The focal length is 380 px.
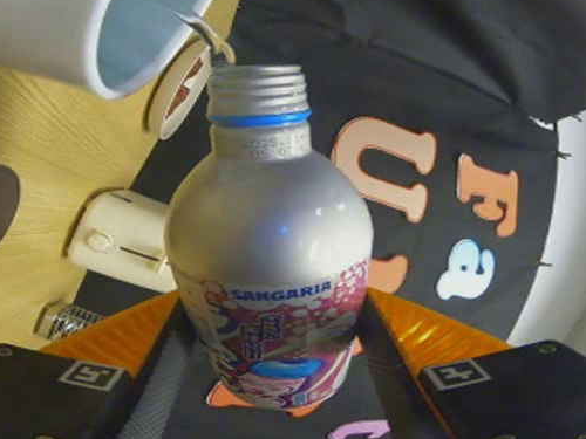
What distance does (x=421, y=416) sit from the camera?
0.079 metres

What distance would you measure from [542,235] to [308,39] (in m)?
1.003

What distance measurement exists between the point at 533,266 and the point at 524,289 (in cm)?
9.1

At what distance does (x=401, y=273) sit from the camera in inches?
37.20

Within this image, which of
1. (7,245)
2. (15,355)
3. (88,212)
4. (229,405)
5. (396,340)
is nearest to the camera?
(15,355)

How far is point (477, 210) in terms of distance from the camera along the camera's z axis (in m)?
0.996

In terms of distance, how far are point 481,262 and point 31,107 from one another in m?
1.094

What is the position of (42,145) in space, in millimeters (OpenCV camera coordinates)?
(-176, -53, 225)

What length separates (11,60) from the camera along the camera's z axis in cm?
7.1

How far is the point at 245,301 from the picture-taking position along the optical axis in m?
0.105

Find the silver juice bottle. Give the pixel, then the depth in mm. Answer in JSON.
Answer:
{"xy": [270, 248], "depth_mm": 98}

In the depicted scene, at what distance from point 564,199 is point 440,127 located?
93.8 centimetres

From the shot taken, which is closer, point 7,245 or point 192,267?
point 192,267

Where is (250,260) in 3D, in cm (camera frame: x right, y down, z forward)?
(-1.1, 1.2, 9.9)

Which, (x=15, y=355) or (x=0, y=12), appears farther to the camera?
(x=15, y=355)

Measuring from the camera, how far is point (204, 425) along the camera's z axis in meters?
0.792

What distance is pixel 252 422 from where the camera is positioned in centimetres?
81.8

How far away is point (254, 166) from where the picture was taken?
0.330 ft
